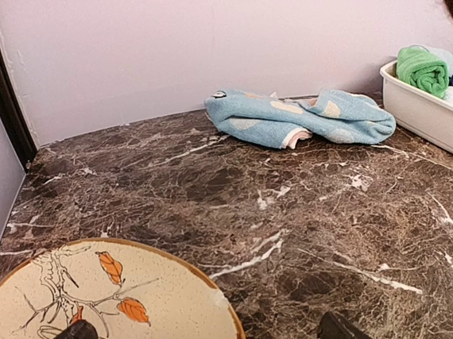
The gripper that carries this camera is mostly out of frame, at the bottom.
Along the gripper's pointing direction, the white tub at [420, 111] lies ahead of the fingertips by 26.5 cm.
The up/down offset of the white tub at [420, 111] from the tool axis, in the end effector's frame, is 7.2 cm up.
The side offset from the fingertips to the white tub at [420, 111] works out to 31.9 cm right.
